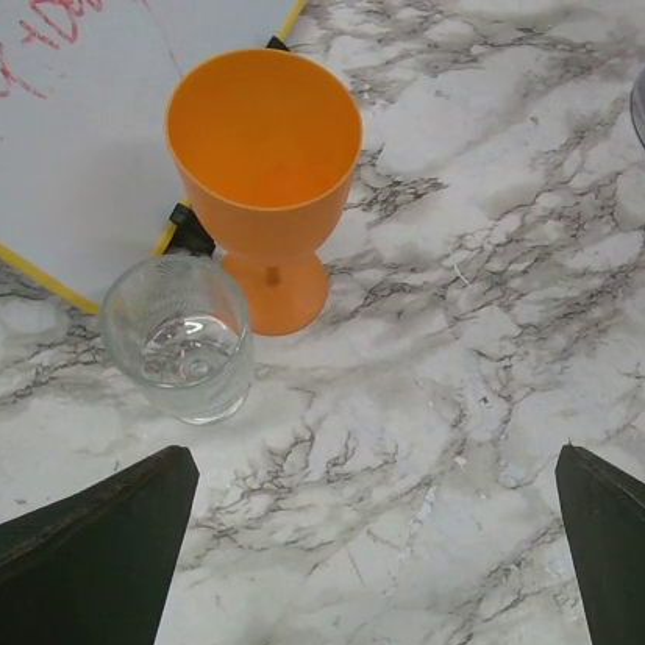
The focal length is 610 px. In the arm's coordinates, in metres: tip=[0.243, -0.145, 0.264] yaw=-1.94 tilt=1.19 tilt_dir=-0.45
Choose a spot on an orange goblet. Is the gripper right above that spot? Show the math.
Orange goblet: pixel (264, 131)
Spot straight below the gripper: (315, 533)
Offset right in the picture ~ -0.041 m
Offset up in the picture ~ 0.190 m
Picture right, in the arm's axes = (cos(yaw), sin(yaw)) = (cos(-1.94), sin(-1.94)) = (-0.361, -0.933)
Picture up, in the arm's axes = (-sin(yaw), cos(yaw)) = (0.933, -0.361)
Move = offset right * picture right + offset up * picture up = -0.041 * (-0.361, -0.933) + 0.190 * (0.933, -0.361) = (0.192, -0.030) m
Goal = tip + move = (0.243, -0.145) + (0.192, -0.030) = (0.435, -0.175) m
Length of the move = sqrt(0.192**2 + (-0.030)**2) = 0.194 m
Lined up (within 0.02 m)? 0.194 >= 0.02, so no
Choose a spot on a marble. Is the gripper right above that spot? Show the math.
Marble: pixel (539, 295)
Spot straight below the gripper: (315, 533)
Offset right in the picture ~ 0.159 m
Offset up in the picture ~ 0.174 m
Picture right, in the arm's axes = (cos(yaw), sin(yaw)) = (cos(-1.94), sin(-1.94)) = (-0.361, -0.933)
Picture up, in the arm's axes = (-sin(yaw), cos(yaw)) = (0.933, -0.361)
Move = offset right * picture right + offset up * picture up = 0.159 * (-0.361, -0.933) + 0.174 * (0.933, -0.361) = (0.105, -0.211) m
Goal = tip + move = (0.243, -0.145) + (0.105, -0.211) = (0.348, -0.356) m
Length of the move = sqrt(0.105**2 + (-0.211)**2) = 0.236 m
Lined up (within 0.02 m)? 0.236 >= 0.02, so no
